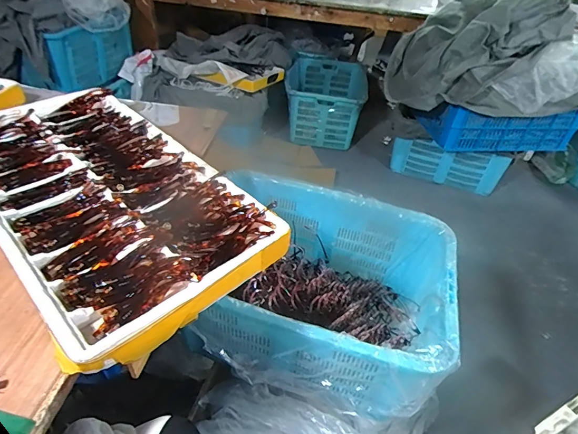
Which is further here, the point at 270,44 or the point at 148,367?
the point at 270,44

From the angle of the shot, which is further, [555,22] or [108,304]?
[555,22]

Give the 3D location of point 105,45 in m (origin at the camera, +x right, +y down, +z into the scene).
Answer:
(-0.925, -0.866, 1.931)

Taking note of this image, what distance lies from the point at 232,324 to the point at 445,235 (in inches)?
23.20

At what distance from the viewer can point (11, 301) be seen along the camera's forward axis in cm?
55.1

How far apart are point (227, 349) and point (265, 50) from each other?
2.00 m

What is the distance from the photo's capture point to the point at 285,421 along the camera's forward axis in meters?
0.86

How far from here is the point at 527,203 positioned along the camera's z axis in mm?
2249

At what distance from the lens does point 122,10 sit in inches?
78.26

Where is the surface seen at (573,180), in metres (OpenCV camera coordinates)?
(1.744, -0.221, 2.390)

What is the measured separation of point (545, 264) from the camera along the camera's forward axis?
187.2cm

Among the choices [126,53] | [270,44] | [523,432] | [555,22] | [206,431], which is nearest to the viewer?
[206,431]

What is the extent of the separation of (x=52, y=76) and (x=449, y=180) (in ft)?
6.91

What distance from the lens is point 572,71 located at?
1624 mm

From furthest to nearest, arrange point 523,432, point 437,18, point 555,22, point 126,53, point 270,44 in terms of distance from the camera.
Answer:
1. point 270,44
2. point 126,53
3. point 437,18
4. point 555,22
5. point 523,432

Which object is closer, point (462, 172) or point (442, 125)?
point (442, 125)

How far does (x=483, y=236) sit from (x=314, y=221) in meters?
1.25

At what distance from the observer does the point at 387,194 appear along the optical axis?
7.638 ft

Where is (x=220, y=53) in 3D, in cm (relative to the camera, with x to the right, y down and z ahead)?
(-37.7, -89.6, 210.5)

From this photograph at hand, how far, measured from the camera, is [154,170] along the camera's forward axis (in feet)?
2.48

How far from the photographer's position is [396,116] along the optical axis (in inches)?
90.28

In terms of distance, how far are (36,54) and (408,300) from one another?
1.81 metres

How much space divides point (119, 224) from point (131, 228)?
2.2cm
